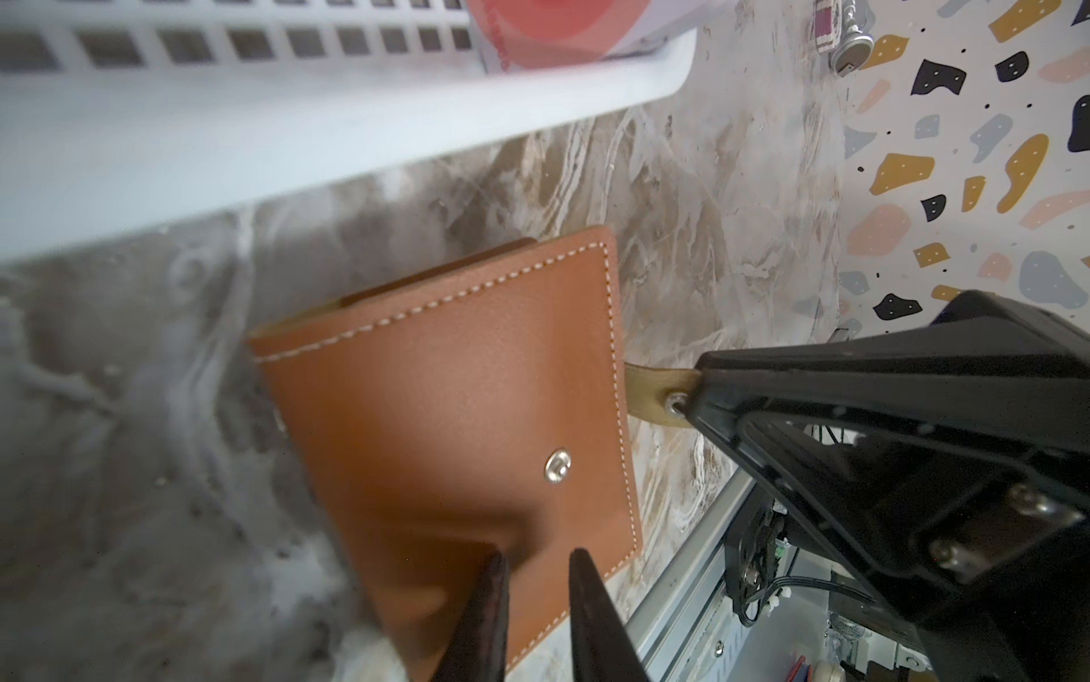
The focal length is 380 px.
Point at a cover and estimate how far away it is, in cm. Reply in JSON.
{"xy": [460, 401], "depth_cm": 8.0}
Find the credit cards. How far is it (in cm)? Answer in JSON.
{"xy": [549, 23], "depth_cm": 8.7}
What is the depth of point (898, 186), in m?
0.45
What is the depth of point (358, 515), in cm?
7.4
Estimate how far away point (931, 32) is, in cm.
40.0
